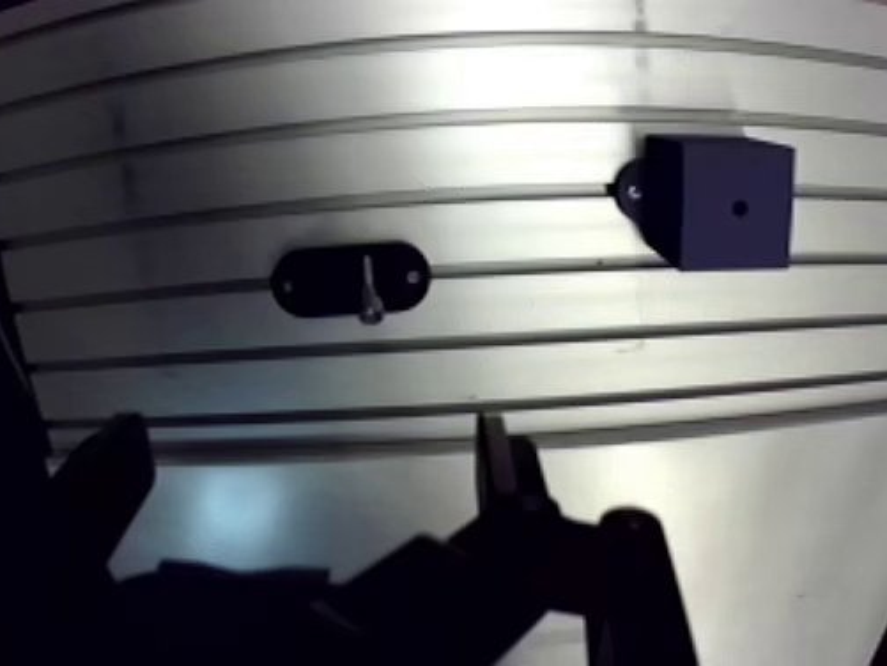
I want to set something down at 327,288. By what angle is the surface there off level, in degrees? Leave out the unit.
16

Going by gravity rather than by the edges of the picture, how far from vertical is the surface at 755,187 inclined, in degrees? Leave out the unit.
88

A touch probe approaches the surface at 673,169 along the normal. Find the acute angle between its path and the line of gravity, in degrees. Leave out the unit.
85

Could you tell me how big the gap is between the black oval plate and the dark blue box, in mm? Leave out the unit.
138

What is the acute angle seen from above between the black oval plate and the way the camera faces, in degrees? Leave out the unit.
89

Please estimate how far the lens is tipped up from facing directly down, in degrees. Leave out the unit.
19

